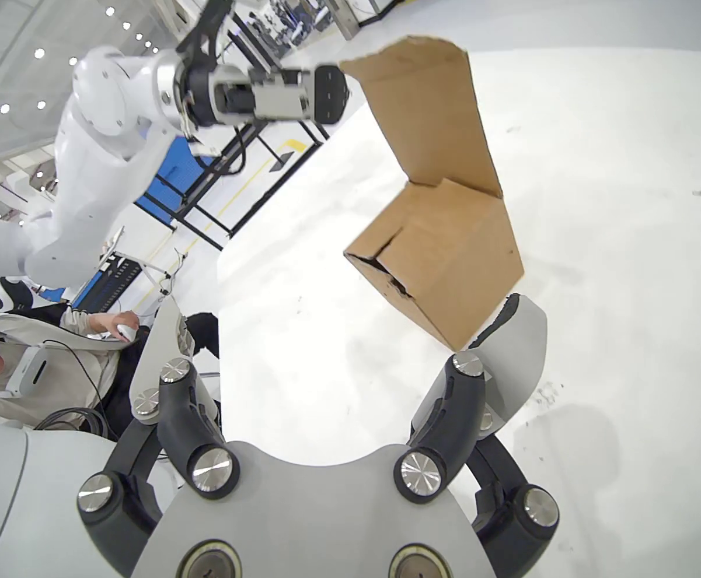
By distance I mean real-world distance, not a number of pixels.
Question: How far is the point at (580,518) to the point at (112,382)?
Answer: 44.3 inches

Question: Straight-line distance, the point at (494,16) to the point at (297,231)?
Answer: 84.4 inches

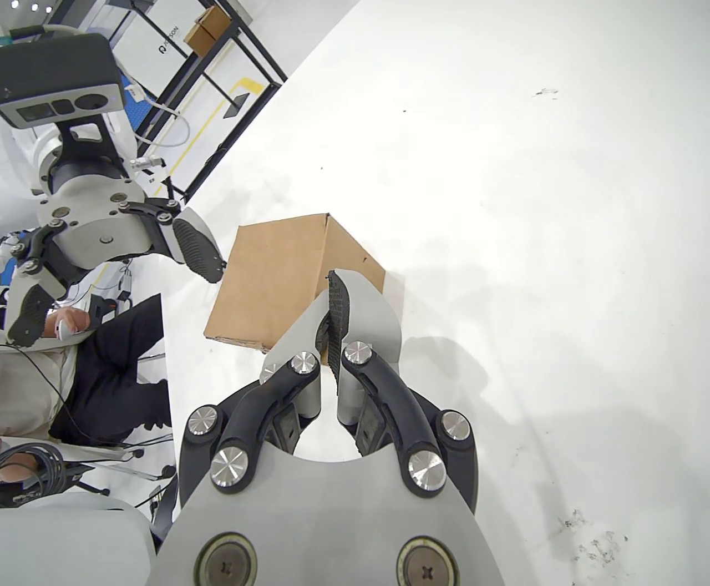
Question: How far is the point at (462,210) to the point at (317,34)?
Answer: 82.7 inches

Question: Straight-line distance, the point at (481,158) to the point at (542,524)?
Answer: 8.6 inches

